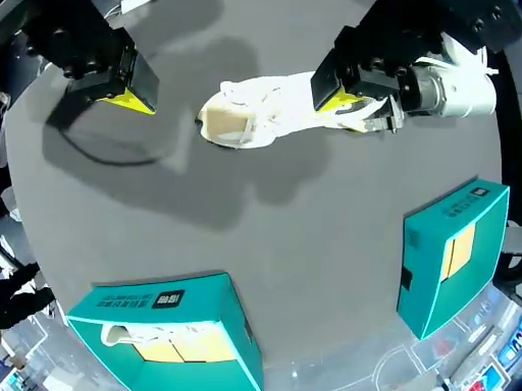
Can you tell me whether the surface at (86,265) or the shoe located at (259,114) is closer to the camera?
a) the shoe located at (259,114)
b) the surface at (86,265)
a
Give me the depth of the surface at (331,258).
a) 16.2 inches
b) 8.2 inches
a
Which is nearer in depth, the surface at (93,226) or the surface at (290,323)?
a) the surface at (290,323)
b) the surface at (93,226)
b
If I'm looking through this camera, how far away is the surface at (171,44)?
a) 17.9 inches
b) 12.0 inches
b
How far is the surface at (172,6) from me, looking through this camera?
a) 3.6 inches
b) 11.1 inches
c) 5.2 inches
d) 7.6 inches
b
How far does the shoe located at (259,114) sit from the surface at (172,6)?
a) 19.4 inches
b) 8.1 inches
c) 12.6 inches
c
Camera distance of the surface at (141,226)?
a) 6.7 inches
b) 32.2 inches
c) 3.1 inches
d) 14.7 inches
d
